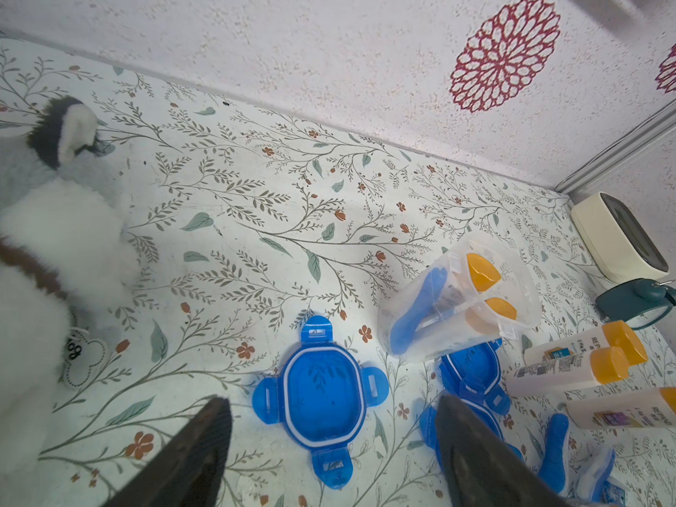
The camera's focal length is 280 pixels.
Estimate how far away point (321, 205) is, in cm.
36.8
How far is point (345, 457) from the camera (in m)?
0.23
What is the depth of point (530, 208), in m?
0.62
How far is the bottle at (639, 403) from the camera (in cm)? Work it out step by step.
True size: about 4.0 cm
Opposite edges: (639, 390), (640, 427)
Size in pixels = sqrt((640 - 639)^2 + (427 - 390)^2) = 37 px
Depth = focal length * true size / size in pixels = 280 * 4.0 / 37 = 30.3 cm
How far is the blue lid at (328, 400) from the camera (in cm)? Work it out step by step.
True size: about 8.1 cm
Opposite edges: (293, 438), (360, 367)
Size in pixels = sqrt((360 - 293)^2 + (438 - 367)^2) = 98 px
Depth = focal length * true size / size in pixels = 280 * 8.1 / 98 = 23.1 cm
